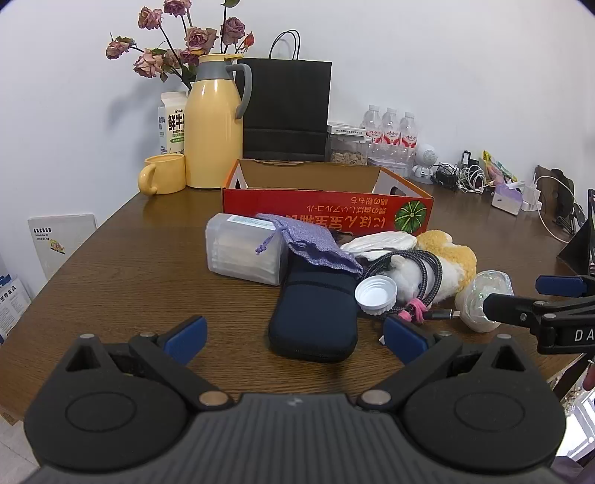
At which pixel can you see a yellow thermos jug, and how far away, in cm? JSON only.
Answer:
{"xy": [213, 130], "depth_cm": 54.4}

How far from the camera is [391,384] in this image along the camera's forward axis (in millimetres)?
65

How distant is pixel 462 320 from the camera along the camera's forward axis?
0.243m

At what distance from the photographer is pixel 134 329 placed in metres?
0.226

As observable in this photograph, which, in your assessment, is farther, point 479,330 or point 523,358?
point 479,330

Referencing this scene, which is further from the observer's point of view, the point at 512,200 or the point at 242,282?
the point at 512,200

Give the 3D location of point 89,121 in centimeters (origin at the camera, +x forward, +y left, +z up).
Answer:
(69.0, 71.8, 44.2)

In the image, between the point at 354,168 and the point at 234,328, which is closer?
the point at 234,328

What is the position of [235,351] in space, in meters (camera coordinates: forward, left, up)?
(0.219, 0.050, -0.086)

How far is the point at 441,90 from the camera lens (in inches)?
29.90

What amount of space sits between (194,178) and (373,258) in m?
0.466

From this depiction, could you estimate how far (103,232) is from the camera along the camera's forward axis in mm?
394

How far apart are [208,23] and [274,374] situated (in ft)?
3.015

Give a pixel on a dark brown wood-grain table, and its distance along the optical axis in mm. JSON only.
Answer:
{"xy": [123, 268], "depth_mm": 309}

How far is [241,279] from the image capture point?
1.006 ft

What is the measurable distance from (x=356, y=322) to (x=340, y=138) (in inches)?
23.16

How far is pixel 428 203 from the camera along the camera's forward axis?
0.408m

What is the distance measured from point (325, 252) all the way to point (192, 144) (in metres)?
0.456

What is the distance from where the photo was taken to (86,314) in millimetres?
229
